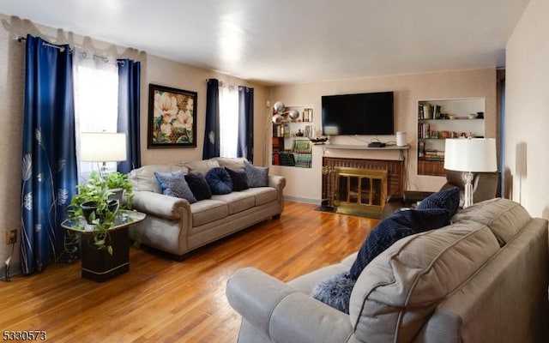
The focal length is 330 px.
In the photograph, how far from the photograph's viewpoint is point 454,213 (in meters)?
1.71

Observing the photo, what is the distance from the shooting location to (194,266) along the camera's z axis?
3.27 meters

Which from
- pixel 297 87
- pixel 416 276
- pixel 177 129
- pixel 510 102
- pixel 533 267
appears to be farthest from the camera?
pixel 297 87

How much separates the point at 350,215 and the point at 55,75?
444 cm

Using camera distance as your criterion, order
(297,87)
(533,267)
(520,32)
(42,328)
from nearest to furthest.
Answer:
1. (533,267)
2. (42,328)
3. (520,32)
4. (297,87)

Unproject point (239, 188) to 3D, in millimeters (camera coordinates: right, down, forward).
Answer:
(-493, 237, 4637)

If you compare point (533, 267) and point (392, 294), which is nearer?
point (392, 294)

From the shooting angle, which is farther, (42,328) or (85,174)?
(85,174)

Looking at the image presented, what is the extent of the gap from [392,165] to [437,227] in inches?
164

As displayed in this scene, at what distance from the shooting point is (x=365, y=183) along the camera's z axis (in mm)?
5770

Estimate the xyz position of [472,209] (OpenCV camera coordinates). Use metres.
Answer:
(1.01, 0.19, 1.66)

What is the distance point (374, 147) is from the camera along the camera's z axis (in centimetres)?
544

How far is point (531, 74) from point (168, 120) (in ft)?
13.1

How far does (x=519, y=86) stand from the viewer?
2945 mm

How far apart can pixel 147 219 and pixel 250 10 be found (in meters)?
2.36

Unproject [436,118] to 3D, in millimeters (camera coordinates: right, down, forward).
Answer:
(2573, -839, 5199)

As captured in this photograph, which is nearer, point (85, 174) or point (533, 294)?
point (533, 294)

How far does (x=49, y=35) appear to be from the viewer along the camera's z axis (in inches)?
127

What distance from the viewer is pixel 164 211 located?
10.8 ft

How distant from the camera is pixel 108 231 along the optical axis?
112 inches

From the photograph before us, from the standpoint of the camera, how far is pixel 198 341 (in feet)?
6.75

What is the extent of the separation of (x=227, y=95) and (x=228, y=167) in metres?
1.40

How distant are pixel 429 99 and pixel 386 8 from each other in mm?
2947
